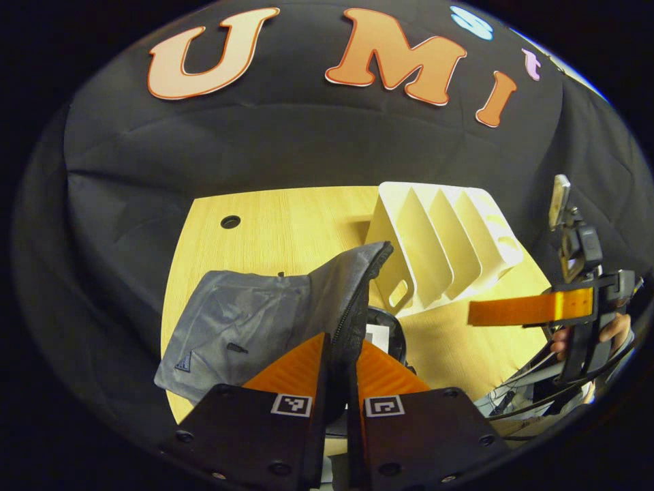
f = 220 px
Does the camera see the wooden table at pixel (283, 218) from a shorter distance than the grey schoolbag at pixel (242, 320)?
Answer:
No.
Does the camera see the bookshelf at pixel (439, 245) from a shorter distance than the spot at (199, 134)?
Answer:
Yes.
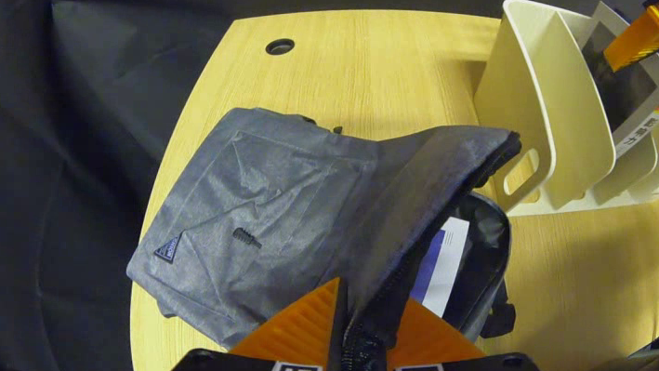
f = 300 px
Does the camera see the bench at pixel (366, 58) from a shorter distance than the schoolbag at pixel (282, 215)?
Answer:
No.
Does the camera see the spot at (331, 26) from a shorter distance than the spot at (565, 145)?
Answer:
No.
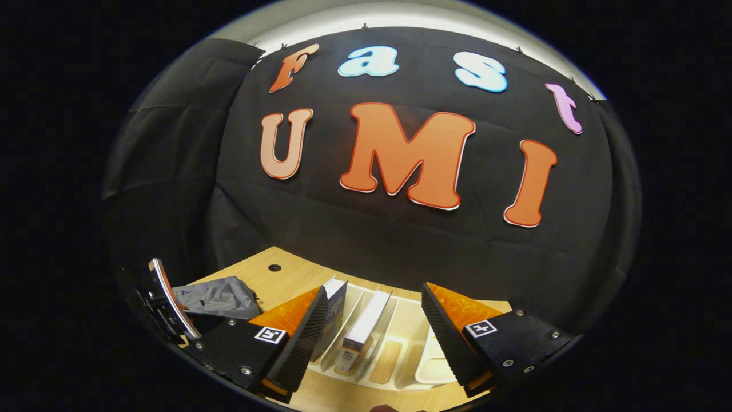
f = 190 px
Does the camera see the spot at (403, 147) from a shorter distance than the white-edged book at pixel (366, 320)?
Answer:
No.
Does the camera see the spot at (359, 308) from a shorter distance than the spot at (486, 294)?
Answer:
Yes.
